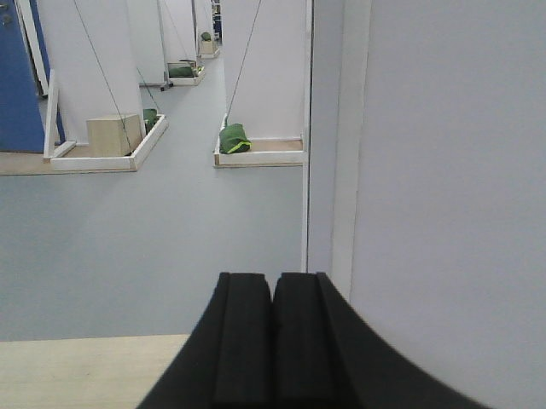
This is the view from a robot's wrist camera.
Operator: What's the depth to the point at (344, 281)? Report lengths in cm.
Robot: About 60.2cm
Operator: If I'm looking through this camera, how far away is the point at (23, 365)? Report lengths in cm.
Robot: About 124.5cm
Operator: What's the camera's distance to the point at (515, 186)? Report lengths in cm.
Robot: About 56.0cm
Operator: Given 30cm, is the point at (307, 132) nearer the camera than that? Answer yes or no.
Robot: No
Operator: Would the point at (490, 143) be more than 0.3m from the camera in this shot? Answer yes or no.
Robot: Yes
